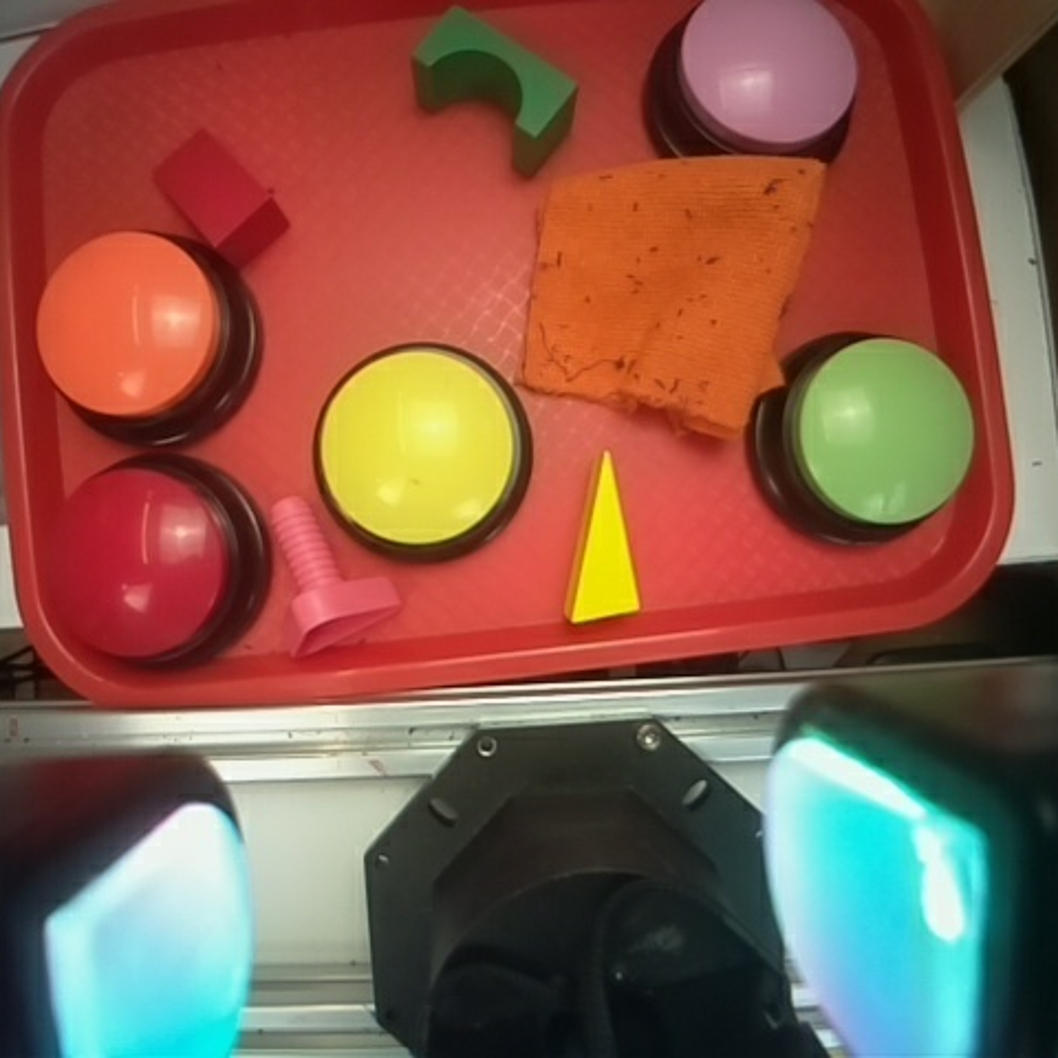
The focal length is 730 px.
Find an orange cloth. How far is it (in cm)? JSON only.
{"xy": [671, 287], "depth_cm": 27.3}
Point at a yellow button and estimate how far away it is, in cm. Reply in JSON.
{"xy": [422, 450], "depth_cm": 26.6}
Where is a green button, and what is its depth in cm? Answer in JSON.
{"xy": [873, 430], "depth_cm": 26.8}
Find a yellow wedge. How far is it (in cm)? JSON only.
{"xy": [602, 554], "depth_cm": 27.7}
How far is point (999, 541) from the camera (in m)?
0.29
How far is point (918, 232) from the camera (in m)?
0.30
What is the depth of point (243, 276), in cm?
29.2
